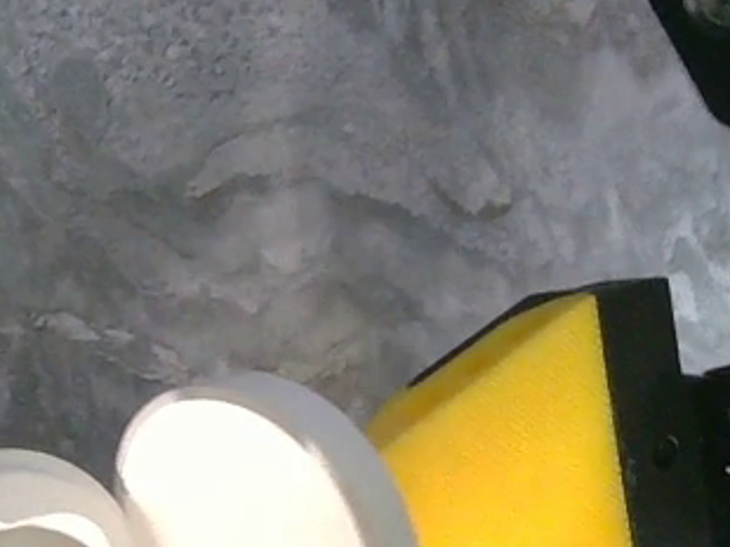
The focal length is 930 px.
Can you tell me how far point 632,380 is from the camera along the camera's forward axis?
0.167 m

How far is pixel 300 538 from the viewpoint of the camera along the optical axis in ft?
0.332

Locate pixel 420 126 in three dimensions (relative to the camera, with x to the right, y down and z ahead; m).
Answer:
(0.013, -0.034, 0.222)

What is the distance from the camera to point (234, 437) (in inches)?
3.96

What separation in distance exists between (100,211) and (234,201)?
30mm

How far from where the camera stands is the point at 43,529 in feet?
0.357

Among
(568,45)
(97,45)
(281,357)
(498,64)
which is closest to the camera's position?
(97,45)

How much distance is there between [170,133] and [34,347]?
0.151 feet

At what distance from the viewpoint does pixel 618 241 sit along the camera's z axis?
0.316 metres

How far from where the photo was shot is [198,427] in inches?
4.04

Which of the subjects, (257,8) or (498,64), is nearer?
(257,8)

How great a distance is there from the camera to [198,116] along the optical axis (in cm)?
16.1

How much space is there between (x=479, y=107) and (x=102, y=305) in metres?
0.140

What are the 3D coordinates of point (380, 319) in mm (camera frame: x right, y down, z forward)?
(3, 10, 195)

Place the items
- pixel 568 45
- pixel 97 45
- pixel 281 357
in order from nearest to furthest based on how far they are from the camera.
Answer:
pixel 97 45 < pixel 281 357 < pixel 568 45

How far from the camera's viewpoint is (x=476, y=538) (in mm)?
153

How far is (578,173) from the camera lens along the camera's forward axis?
29.7 centimetres

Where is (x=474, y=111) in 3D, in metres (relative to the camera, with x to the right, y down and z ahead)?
(0.028, -0.041, 0.246)

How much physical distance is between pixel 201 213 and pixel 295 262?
0.080 feet

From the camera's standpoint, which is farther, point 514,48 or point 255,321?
point 514,48

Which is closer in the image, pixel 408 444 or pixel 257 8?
pixel 408 444
